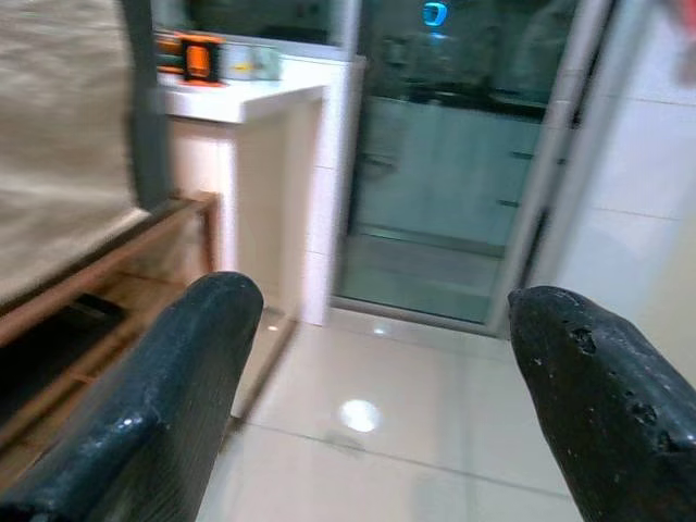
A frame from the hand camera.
**Question:** How much distance separates the camera from the point at (636, 459)?
[A] 1.7 in
[B] 0.8 in
[C] 2.4 in
[D] 1.2 in
**Answer:** C

**Question:** What's the z-distance of the point at (334, 496) from the camera?
[A] 10.6 in
[B] 35.7 in
[C] 19.4 in
**Answer:** B

**Question:** Estimate how far from the lens the point at (10, 194) is.
[A] 16.2 in
[B] 7.4 in
[C] 77.1 in
[D] 35.4 in
**Answer:** A

